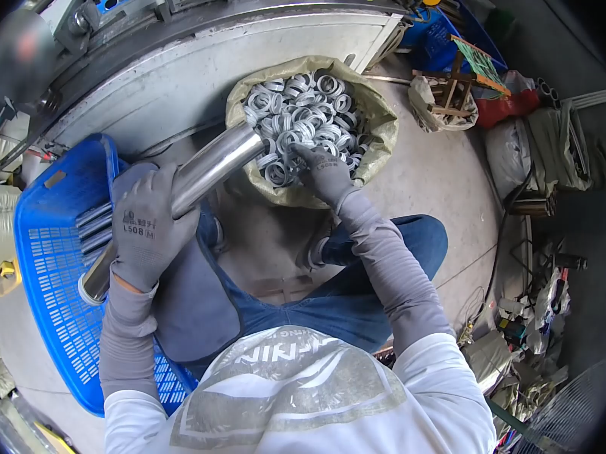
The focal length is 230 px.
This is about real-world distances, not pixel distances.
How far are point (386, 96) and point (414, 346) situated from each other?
1067 millimetres

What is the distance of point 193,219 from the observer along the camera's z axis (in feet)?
0.921

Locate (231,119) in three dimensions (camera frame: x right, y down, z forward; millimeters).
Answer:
(-163, -253, 482)

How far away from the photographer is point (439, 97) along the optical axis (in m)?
0.830

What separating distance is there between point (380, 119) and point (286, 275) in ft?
2.017

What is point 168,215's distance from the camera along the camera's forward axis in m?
0.231

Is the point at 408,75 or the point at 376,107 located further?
the point at 408,75

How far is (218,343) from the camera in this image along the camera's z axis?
1.151 ft

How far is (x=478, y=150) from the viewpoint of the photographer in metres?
1.012

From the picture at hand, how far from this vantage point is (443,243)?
442mm

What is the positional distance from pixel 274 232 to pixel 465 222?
3.230ft

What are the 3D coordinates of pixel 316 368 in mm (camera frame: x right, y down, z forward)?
(19, 179, 256)

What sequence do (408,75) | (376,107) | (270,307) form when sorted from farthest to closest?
(408,75) > (376,107) > (270,307)

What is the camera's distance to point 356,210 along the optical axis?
0.390m

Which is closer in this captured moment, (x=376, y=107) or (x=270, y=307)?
(x=270, y=307)

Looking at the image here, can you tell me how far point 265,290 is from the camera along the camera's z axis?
816 mm

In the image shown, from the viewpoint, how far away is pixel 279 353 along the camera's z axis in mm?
306

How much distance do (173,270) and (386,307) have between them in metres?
0.353

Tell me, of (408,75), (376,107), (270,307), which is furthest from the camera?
(408,75)

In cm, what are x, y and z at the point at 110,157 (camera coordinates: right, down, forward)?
(-44.3, -16.9, 38.4)

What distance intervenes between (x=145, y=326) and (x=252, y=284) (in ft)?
1.922

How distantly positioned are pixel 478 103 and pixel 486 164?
1.203ft
